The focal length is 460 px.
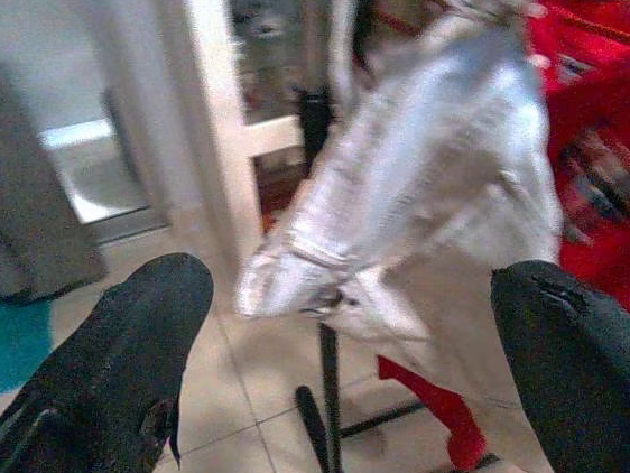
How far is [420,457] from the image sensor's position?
827 mm

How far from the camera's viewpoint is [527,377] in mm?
86

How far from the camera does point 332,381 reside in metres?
0.575

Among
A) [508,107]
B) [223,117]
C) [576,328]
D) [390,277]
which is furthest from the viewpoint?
[223,117]

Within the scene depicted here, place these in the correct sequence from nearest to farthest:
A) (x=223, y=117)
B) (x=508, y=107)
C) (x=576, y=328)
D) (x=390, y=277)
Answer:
1. (x=576, y=328)
2. (x=508, y=107)
3. (x=390, y=277)
4. (x=223, y=117)

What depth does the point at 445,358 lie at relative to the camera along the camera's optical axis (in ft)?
1.252

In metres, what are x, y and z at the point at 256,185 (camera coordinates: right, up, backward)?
(-0.129, 0.111, -0.998)

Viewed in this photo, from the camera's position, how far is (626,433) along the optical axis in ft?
0.200

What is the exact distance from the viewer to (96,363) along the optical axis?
0.203 ft

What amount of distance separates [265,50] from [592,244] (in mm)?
709

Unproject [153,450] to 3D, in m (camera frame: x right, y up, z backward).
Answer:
(-0.026, -0.034, -0.072)

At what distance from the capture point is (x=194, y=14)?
696mm

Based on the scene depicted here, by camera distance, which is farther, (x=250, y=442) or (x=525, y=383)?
(x=250, y=442)

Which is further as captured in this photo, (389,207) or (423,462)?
(423,462)

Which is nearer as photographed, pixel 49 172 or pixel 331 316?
pixel 331 316

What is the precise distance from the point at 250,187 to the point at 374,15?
0.659 m

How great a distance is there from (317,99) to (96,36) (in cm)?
84.4

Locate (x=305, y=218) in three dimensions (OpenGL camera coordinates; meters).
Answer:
(-0.007, 0.013, -0.325)

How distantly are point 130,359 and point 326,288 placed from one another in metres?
0.264

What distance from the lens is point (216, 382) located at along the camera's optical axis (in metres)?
0.951

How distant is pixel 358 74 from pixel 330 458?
2.028ft

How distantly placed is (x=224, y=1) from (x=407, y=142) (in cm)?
56.7

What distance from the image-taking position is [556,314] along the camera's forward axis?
0.076 m
